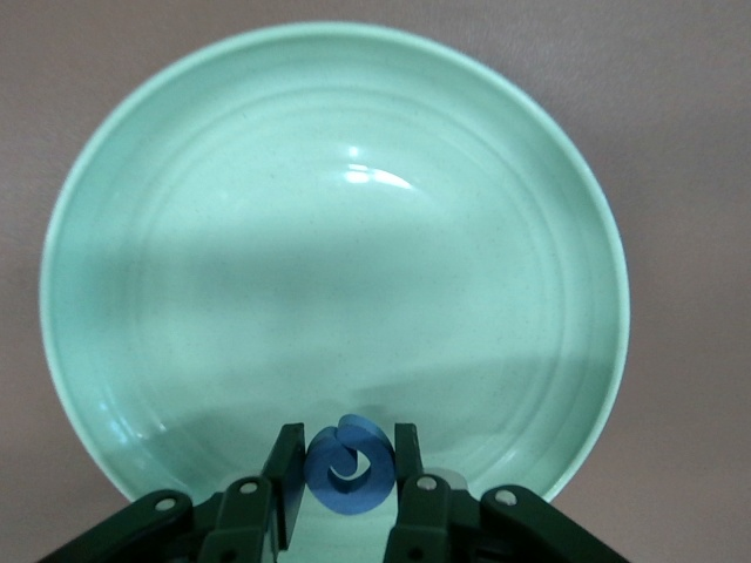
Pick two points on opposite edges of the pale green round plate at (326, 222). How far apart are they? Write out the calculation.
True size: about 18.9 cm
Opposite edges: (42, 264), (623, 259)
Size in pixels = sqrt((623 - 42)^2 + (264 - 259)^2) = 581 px
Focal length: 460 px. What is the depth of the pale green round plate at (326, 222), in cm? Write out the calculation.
Distance = focal length * true size / size in pixels = 460 * 18.9 / 581 = 15.0 cm
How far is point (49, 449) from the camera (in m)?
0.192
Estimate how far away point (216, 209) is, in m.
0.163
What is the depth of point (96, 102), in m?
0.160
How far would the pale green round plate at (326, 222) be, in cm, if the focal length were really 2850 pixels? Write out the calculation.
Distance = focal length * true size / size in pixels = 2850 * 18.9 / 581 = 92.7 cm
